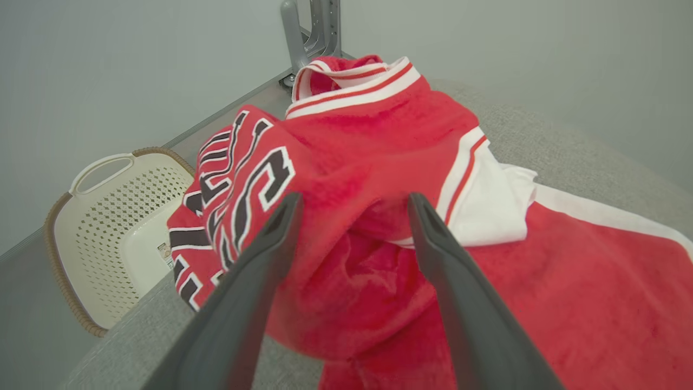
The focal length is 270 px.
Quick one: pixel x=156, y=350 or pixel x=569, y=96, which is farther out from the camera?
Pixel x=569, y=96
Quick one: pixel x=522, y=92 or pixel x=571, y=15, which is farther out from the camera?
Pixel x=522, y=92
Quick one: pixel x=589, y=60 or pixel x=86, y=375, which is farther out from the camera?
Pixel x=589, y=60
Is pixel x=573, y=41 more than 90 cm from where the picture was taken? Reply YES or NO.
NO
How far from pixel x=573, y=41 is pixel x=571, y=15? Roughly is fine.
4 cm
